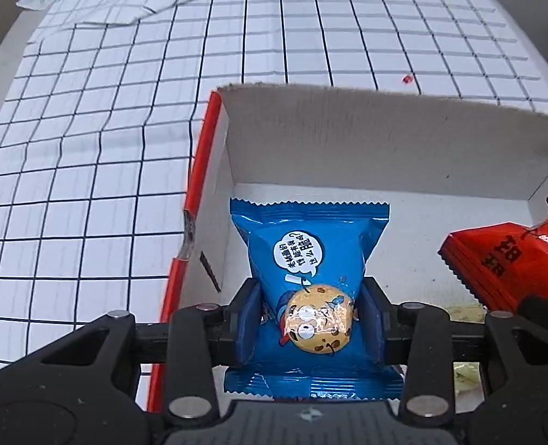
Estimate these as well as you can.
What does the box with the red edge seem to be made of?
Cardboard
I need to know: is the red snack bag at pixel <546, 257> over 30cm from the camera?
no
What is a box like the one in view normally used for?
It is normally used to hold or store things.
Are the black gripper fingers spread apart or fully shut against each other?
Open, spread apart
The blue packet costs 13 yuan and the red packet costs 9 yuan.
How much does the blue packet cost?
13 yuan
